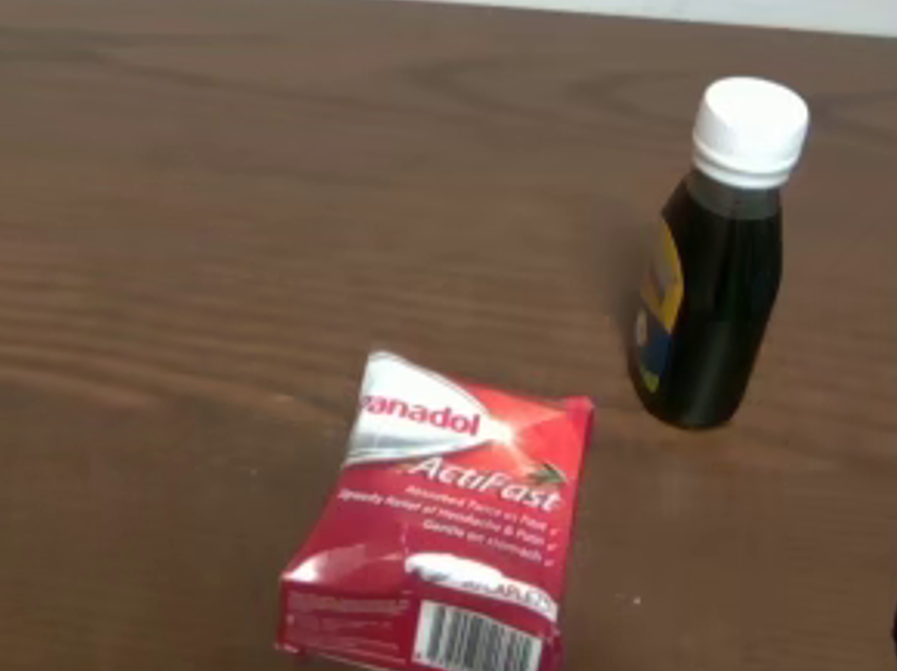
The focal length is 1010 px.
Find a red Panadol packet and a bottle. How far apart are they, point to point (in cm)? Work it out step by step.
Red Panadol packet: at (425, 579), depth ≈ 24.1 cm
Bottle: at (719, 239), depth ≈ 28.6 cm
Gap in the image plane ≈ 11.8 cm
Depth gap = 28.6 - 24.1 = 4.5 cm
Distance = sqrt(gap in the image plane^2 + depth gap^2) = sqrt(11.8^2 + 4.5^2) = 12.6 cm
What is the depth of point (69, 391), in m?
0.336
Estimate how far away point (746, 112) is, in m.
0.271
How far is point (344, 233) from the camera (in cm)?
41.2
